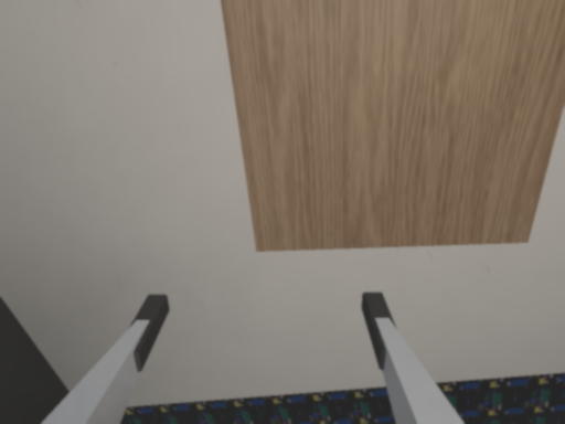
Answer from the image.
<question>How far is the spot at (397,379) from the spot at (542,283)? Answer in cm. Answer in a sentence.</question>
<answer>The direct distance between the spot at (397,379) and the spot at (542,283) works out to 47 cm.</answer>
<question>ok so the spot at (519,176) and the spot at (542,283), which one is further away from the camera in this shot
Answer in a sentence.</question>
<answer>Ranking the spot at (519,176) and the spot at (542,283) by depth, the farther comes out as the spot at (542,283).</answer>
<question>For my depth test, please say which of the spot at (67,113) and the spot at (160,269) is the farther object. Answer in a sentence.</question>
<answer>From the camera's viewpoint, the farther of the spot at (67,113) and the spot at (160,269) is the spot at (160,269).</answer>
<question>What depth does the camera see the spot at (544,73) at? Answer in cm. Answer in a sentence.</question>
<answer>Along the camera's viewing axis, the spot at (544,73) is 35 cm out.</answer>
